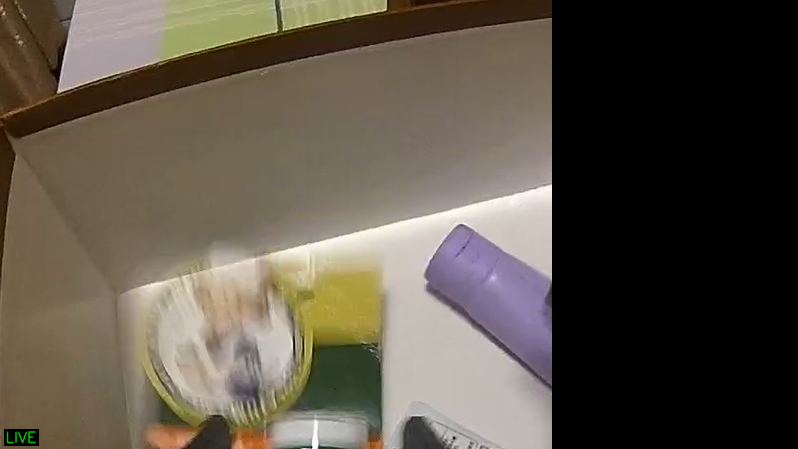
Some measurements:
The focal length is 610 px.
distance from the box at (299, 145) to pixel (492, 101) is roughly 7.5 centimetres
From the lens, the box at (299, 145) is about 21.6 centimetres away.
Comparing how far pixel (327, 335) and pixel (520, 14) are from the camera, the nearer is pixel (520, 14).
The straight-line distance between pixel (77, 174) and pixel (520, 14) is 16.0 centimetres.
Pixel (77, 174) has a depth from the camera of 20.0 centimetres.
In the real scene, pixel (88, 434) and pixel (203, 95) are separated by 11.8 centimetres, point to point.
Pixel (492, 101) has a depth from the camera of 21.4 centimetres.
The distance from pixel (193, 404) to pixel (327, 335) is 6.1 centimetres.
